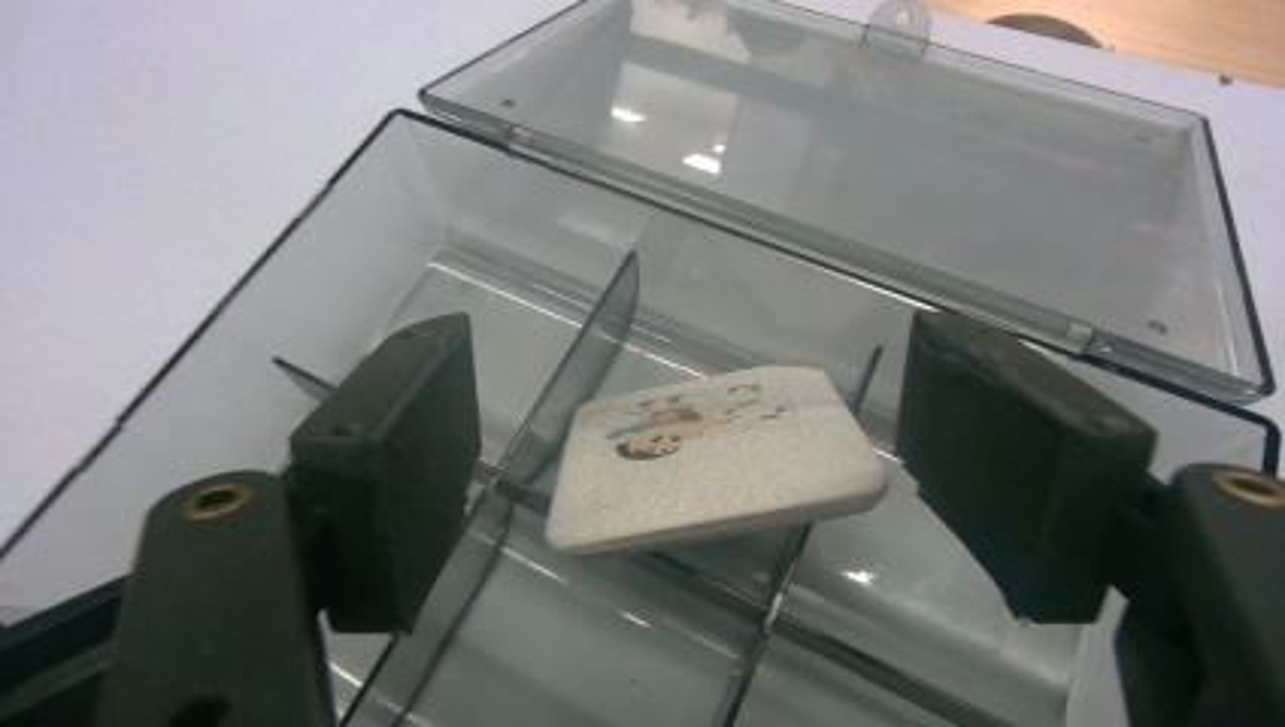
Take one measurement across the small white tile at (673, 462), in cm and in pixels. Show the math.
Real size ≈ 5.6 cm
Edge pixels: (558, 482), (860, 432)
Size in the image = √((860 - 558)² + (482 - 432)²) = 306 px
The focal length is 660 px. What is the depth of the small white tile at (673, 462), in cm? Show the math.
Depth = focal length × real size / size in the image = 660 × 5.6 / 306 = 12.1 cm
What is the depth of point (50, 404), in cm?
17.4
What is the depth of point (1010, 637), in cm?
13.5
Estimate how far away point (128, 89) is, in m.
0.230
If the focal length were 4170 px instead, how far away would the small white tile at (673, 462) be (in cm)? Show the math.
Depth = focal length × real size / size in the image = 4170 × 5.6 / 306 = 76.3 cm
